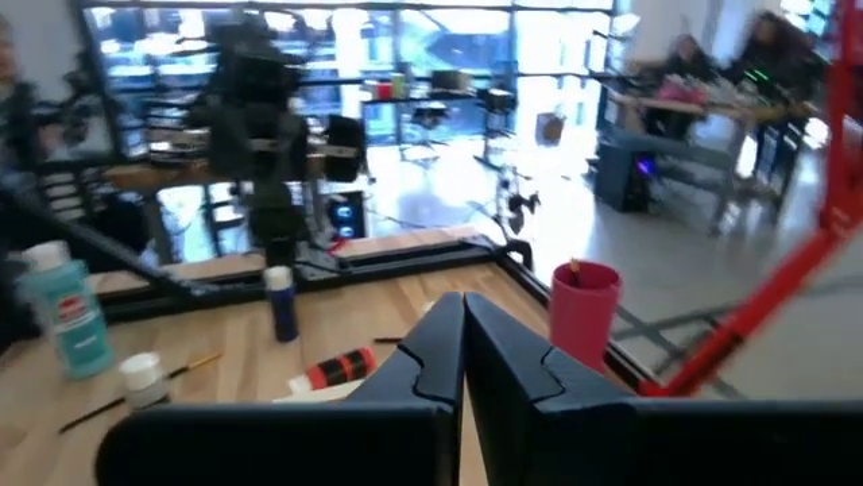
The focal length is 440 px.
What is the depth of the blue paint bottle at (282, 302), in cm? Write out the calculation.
Physical size ≈ 10.2 cm
Edges: (275, 266), (291, 340)
Size in pixels = √((291 − 275)² + (340 − 266)²) = 76 px
Distance = focal length × physical size ÷ size in pixels = 440 × 10.2 ÷ 76 = 59.1 cm
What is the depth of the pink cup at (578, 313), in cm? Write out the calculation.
Physical size ≈ 6.4 cm
Edges: (548, 307), (610, 320)
Size in pixels = √((610 − 548)² + (320 − 307)²) = 63 px
Distance = focal length × physical size ÷ size in pixels = 440 × 6.4 ÷ 63 = 44.7 cm
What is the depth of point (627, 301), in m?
2.27
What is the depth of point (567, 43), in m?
4.57
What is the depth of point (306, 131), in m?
0.40
